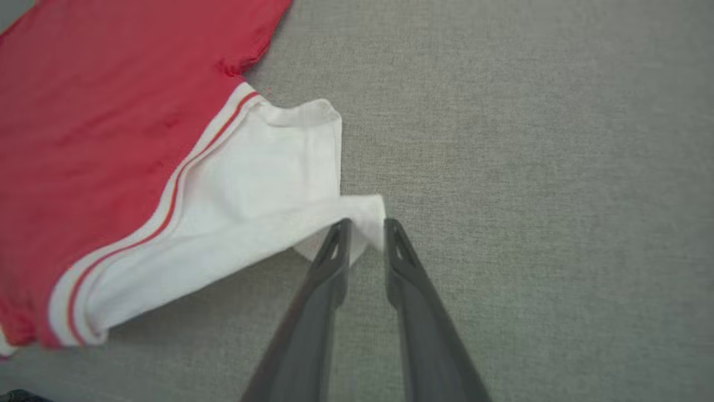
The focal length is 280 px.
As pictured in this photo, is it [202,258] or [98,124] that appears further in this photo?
[98,124]

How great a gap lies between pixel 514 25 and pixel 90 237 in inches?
11.12

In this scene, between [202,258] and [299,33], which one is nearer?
[202,258]

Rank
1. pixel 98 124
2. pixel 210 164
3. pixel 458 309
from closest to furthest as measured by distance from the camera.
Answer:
pixel 458 309
pixel 210 164
pixel 98 124

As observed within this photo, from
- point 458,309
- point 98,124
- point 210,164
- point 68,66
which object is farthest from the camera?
point 68,66

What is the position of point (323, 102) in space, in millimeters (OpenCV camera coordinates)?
(-19, -55, 154)

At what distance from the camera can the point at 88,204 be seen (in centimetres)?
14.5

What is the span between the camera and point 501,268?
0.122m

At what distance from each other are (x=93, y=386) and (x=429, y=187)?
19.1cm

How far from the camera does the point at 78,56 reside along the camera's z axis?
0.639 feet

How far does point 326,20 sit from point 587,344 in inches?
9.40

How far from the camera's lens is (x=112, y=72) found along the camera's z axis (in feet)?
0.606

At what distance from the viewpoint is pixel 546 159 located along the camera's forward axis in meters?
0.138

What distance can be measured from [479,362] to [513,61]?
168 millimetres

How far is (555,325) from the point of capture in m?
0.115

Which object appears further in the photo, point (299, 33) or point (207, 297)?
point (299, 33)

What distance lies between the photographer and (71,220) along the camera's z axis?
0.465 ft

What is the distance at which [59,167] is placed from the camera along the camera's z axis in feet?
0.511

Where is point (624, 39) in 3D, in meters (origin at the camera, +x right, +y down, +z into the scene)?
(0.176, -0.105, 0.170)

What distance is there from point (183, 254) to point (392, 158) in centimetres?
11.1

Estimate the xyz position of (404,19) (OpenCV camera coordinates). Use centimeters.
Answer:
(3.3, -12.5, 18.8)

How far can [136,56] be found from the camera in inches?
7.47

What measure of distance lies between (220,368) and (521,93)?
0.692ft
